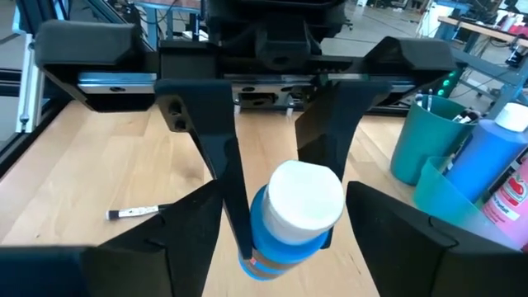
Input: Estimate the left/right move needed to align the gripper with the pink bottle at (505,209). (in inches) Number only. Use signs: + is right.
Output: 9.8
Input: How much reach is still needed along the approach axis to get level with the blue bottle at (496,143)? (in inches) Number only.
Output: 7.0
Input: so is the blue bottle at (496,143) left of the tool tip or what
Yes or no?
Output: No
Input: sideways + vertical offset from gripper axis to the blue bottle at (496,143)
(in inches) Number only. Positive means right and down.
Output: [9.7, 1.7]
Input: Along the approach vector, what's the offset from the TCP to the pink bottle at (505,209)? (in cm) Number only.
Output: 14.8
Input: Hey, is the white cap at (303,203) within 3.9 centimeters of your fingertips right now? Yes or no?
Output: Yes
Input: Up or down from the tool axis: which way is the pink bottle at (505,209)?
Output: down
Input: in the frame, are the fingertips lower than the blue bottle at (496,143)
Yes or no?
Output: Yes
